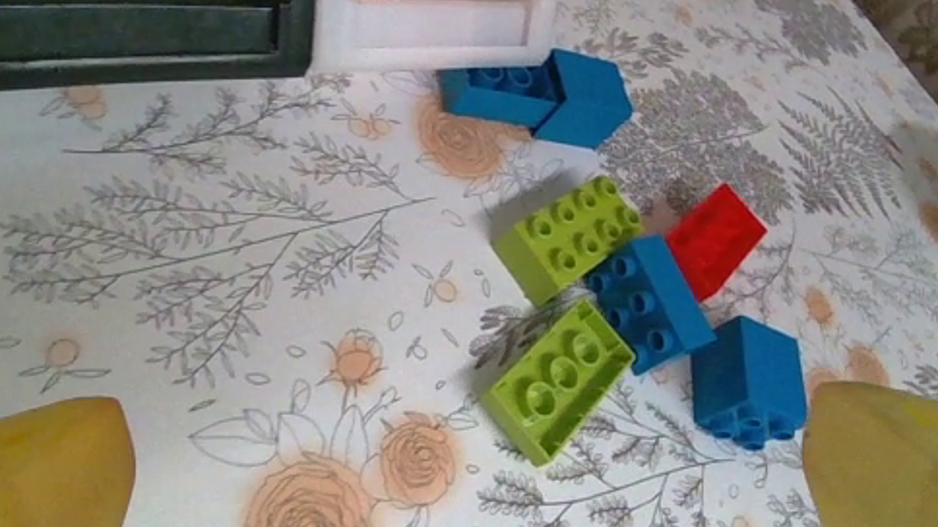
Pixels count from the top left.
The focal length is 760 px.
Query: To push the blue lego located at (749, 398) out of the shot without it ever being centred, should the camera turn right or left?
Result: left
Query: To centre the blue lego located at (749, 398) in a zoomed-in view, which direction should the image itself be dragged, right or left?
Result: left
